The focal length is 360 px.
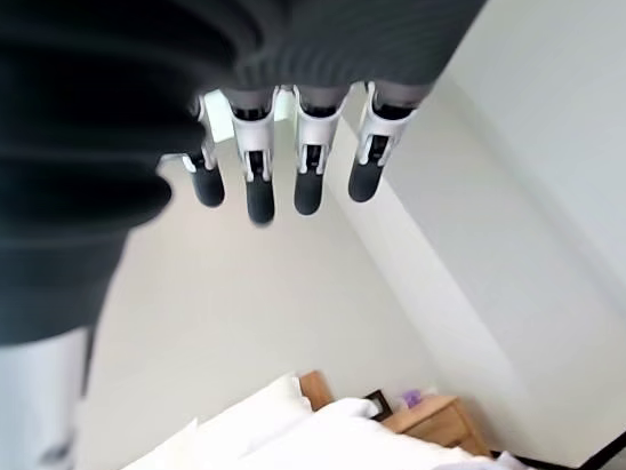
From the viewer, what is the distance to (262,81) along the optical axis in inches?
3.27

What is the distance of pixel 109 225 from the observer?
0.178 ft

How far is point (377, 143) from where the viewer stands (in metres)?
0.151

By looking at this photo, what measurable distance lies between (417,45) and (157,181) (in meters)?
0.062

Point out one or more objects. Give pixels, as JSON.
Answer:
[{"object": "wooden nightstand", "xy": [438, 421]}]

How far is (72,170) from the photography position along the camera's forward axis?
5.1 centimetres

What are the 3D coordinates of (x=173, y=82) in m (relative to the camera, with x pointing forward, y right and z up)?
(0.057, -0.022, 0.024)

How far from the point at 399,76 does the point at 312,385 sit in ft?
6.047

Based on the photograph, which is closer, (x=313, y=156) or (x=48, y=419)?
(x=48, y=419)

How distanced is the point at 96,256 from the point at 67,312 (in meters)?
0.010

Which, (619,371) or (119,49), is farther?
(619,371)

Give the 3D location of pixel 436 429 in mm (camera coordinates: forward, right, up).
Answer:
(1487, 494, -782)

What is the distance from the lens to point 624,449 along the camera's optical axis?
1.308 meters

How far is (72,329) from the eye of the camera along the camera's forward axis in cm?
5.6

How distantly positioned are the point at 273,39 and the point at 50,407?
0.250 feet

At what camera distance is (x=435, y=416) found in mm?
1507

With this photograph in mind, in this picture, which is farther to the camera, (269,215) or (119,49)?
(269,215)

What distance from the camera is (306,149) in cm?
15.9
